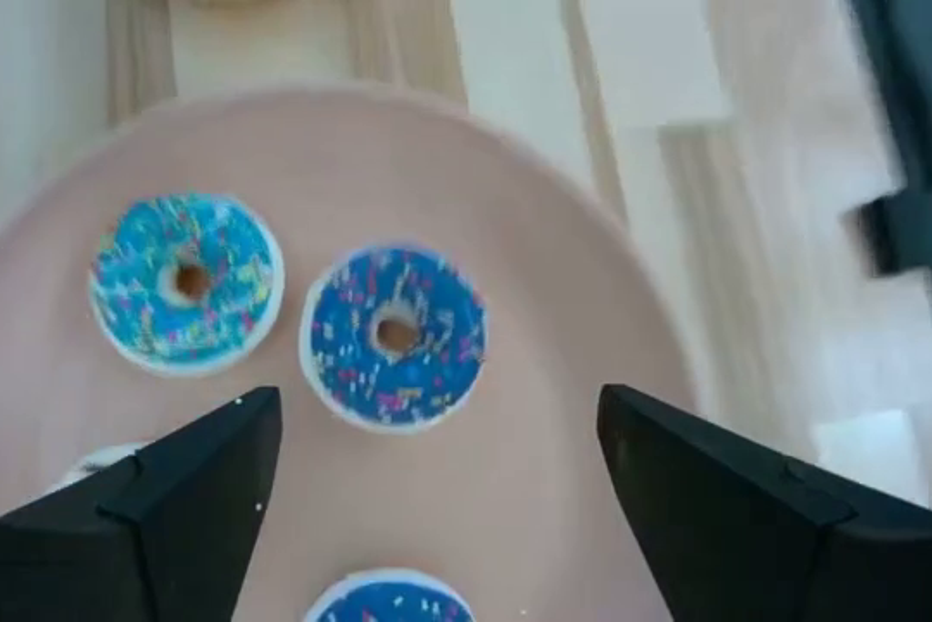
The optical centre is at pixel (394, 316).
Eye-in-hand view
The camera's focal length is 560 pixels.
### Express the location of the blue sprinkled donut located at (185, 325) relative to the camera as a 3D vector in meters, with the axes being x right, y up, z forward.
(-0.047, -0.002, 0.126)

